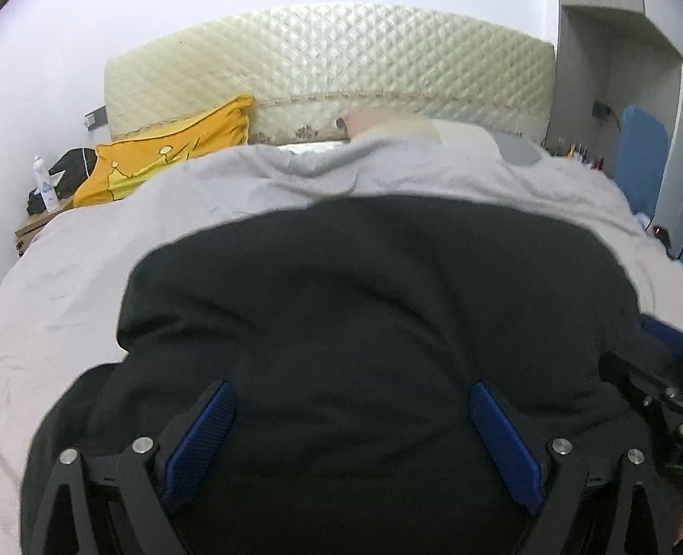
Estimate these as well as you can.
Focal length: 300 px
Report the depth value at point x=309, y=186. [centimeters]
48.2 cm
Who's closer to the camera, point x=461, y=57 or point x=514, y=163?
Point x=514, y=163
what is distance of point x=199, y=421 to the camera
[centimeters]
8.1 cm
Which is the more distant of point x=482, y=410 and point x=404, y=125?
Point x=404, y=125
Tell me if point x=501, y=428 is beyond 3 cm from the camera.
Yes
Can you estimate how far point x=461, y=57 is from point x=501, y=428, in centimeters?
106.0 cm
